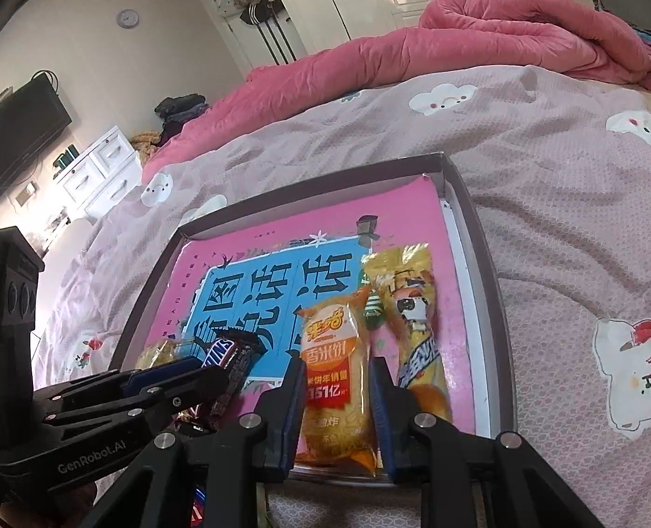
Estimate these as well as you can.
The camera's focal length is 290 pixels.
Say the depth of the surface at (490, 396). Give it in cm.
I'd estimate 11.1 cm.
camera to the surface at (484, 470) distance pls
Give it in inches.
2.1 in from the camera.
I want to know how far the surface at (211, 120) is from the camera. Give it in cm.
I'd say 65.7 cm.
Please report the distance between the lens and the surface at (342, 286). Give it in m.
Depth: 0.195 m.
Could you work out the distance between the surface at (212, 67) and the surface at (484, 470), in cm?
336.7 cm or so.
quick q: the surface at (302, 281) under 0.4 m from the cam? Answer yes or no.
yes
